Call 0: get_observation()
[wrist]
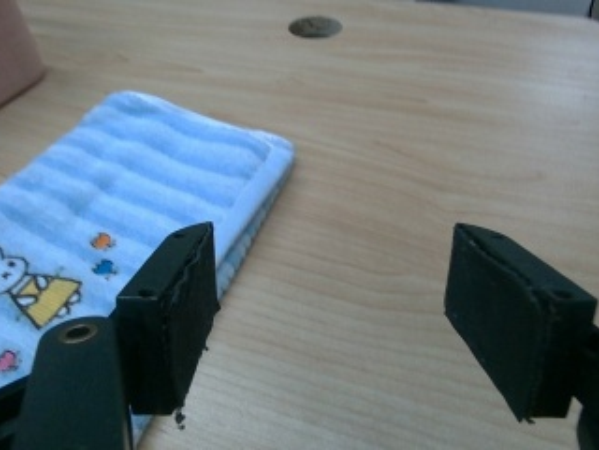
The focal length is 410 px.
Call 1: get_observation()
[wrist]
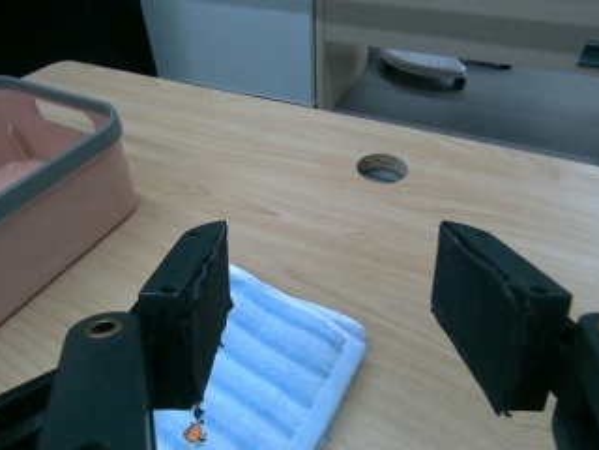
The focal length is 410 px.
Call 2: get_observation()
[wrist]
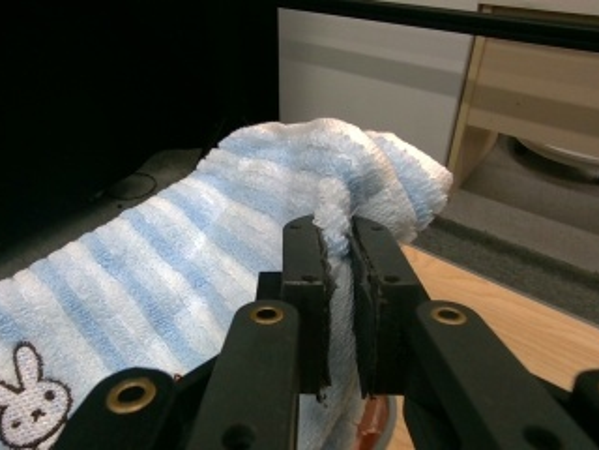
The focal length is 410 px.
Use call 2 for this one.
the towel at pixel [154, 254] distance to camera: 14.0 centimeters
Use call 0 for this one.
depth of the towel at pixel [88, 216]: 19.5 centimeters
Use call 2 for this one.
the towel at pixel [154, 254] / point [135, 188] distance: 157.6 centimeters
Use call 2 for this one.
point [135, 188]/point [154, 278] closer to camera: point [154, 278]
